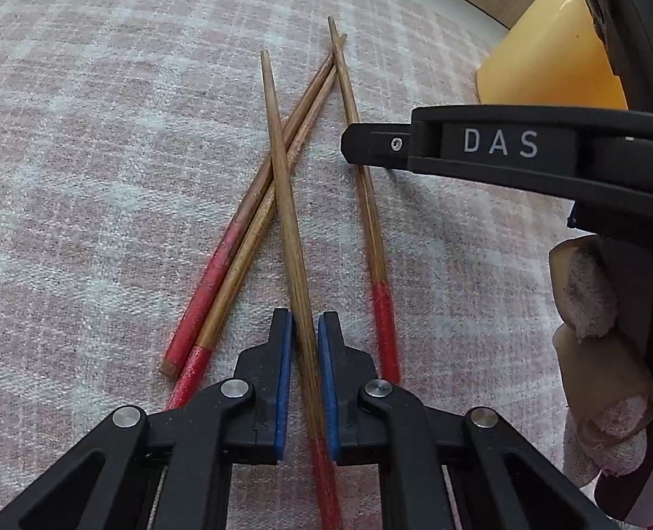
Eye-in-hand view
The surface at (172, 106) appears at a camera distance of 13.4 centimetres.
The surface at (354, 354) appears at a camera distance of 9.9 centimetres.
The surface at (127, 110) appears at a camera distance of 12.5 centimetres.
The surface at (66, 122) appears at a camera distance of 11.1 centimetres.
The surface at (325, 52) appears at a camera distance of 18.4 centimetres.
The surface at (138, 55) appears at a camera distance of 13.3 centimetres.
